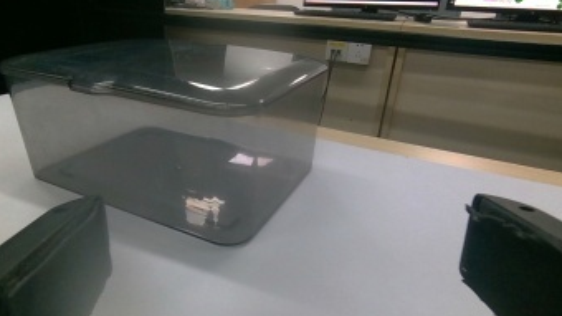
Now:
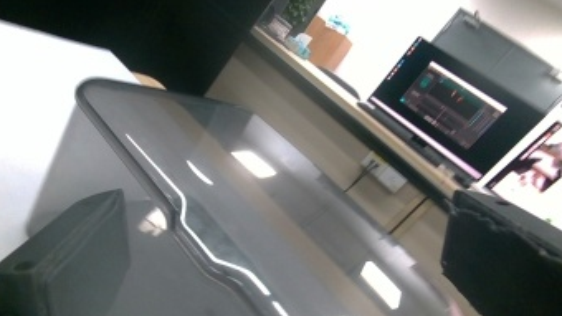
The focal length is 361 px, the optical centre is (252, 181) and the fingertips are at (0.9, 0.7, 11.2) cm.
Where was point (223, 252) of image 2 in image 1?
[100, 78]
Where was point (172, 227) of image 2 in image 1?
[71, 87]
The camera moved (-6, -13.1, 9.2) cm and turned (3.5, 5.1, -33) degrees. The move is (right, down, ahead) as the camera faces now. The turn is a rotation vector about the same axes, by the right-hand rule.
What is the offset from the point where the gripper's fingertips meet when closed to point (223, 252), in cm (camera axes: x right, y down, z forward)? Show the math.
Same point in image 1: (100, 78)
Lens distortion: small
Corrected for the turn = (100, 78) rotated by (-3.5, -5.1, 33) degrees = (143, 22)
Parallax in y = 22 - 252 = -230 px
Pixels from centre = 22 - 181 = -159 px
Depth = (focal length * move down - pixels from centre * move ahead) / parallax = (361 * (-13.1) - (-159) * 9.2) / (-230) = (-4729.1 - (-1462.8)) / (-230) = -3266.3 / (-230) = 14.2 cm
Right of the camera = (x - centre x) * depth / focal length = (223 - 252) * 14.2 / 361 = -1.1 cm
Down from the camera = (y - centre y) * depth / focal length = (252 - 181) * 14.2 / 361 = 2.8 cm
From the fingertips = (right, down, depth) - fingertips = (-1.1, 2.8, 14.2) - (0.9, 0.7, 11.2) = (-2.0, 2.1, 3.0) cm
If I closed now, would that point be between the fingertips? no
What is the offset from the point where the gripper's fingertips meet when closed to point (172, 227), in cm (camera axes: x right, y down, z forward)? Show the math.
Same point in image 1: (71, 87)
Lens distortion: small
Corrected for the turn = (71, 87) rotated by (-3.5, -5.1, 33) degrees = (113, 12)
Parallax in y = 12 - 227 = -215 px
Pixels from centre = 12 - 181 = -169 px
Depth = (focal length * move down - pixels from centre * move ahead) / parallax = (361 * (-13.1) - (-169) * 9.2) / (-215) = (-4729.1 - (-1554.8)) / (-215) = -3174.3 / (-215) = 14.8 cm
Right of the camera = (x - centre x) * depth / focal length = (172 - 252) * 14.8 / 361 = -3.3 cm
Down from the camera = (y - centre y) * depth / focal length = (227 - 181) * 14.8 / 361 = 1.9 cm
From the fingertips = (right, down, depth) - fingertips = (-3.3, 1.9, 14.8) - (0.9, 0.7, 11.2) = (-4.2, 1.2, 3.6) cm
If I closed now, would that point be between the fingertips? no
